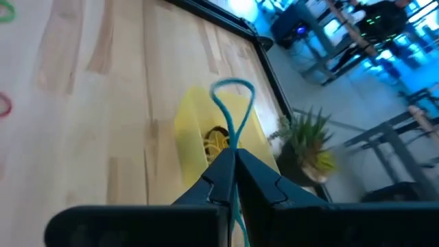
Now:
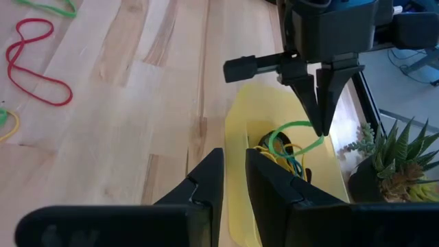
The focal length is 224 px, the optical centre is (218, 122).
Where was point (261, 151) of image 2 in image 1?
[208, 144]
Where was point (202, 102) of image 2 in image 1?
[150, 106]
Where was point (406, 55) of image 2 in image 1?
[303, 62]
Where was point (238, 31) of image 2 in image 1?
[173, 41]
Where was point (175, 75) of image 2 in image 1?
[121, 82]
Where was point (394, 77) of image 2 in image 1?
[296, 80]
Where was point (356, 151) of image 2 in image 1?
[278, 138]
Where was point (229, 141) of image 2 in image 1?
[181, 140]
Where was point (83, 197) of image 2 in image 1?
[44, 207]
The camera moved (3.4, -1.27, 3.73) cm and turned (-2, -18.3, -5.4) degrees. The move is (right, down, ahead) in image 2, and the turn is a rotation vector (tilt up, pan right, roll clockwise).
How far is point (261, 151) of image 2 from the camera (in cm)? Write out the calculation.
In image 1: (208, 144)
Lens distortion: small
Corrected for the turn = (208, 144) rotated by (2, 18.3, 5.4) degrees = (279, 139)
Disparity in x = 279 − 261 = 18 px
Pixels from centre = 279 − 218 = 61 px
Depth = (focal length × move right − pixels from centre × move ahead) / disparity = (224 × 3.4 − 61 × 3.73) / 18 = (761.6 − 227.53) / 18 = 534.07 / 18 = 29.7 cm
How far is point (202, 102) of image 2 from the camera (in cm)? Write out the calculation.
In image 1: (150, 106)
Lens distortion: small
Corrected for the turn = (150, 106) rotated by (2, 18.3, 5.4) degrees = (225, 96)
Disparity in x = 225 − 202 = 23 px
Pixels from centre = 225 − 218 = 7 px
Depth = (focal length × move right − pixels from centre × move ahead) / disparity = (224 × 3.4 − 7 × 3.73) / 23 = (761.6 − 26.11) / 23 = 735.49 / 23 = 32.0 cm
